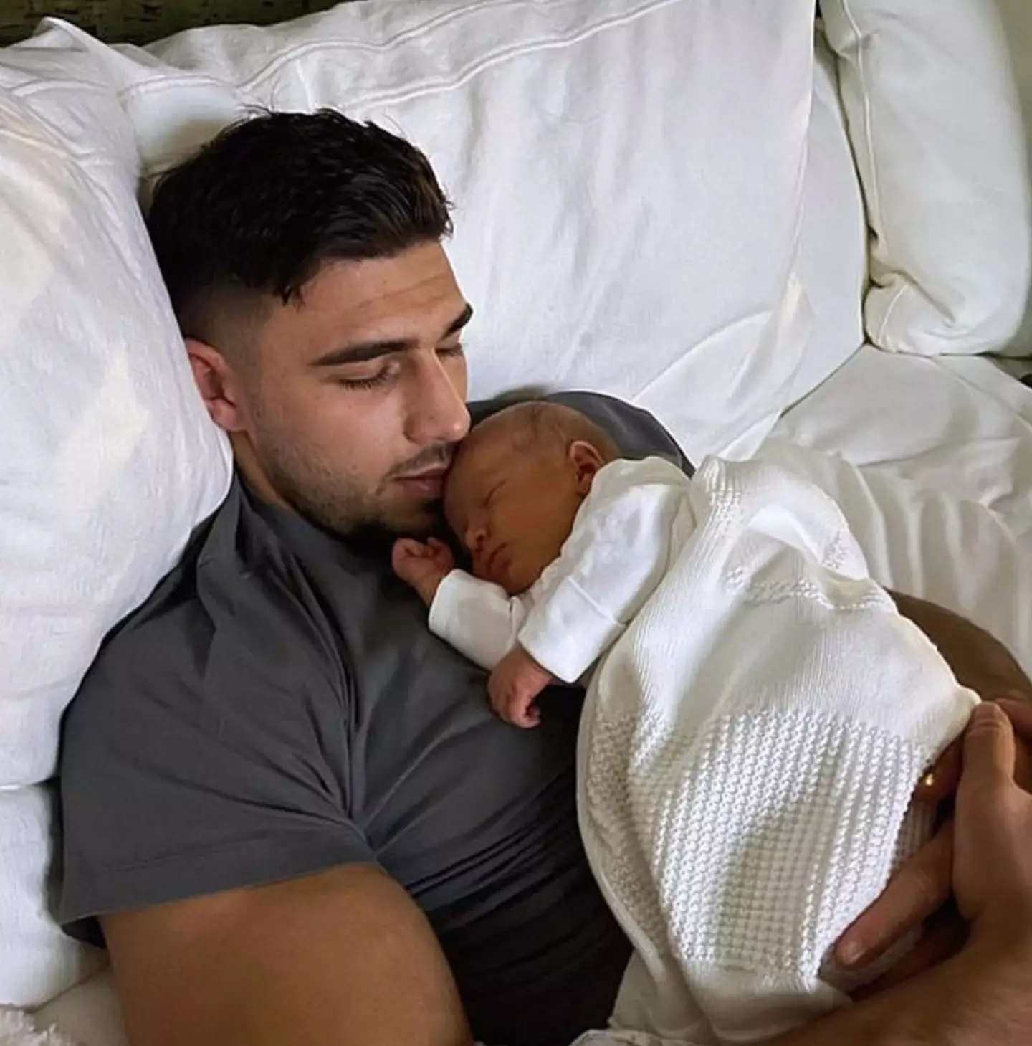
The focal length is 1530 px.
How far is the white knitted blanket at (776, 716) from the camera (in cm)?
98.9
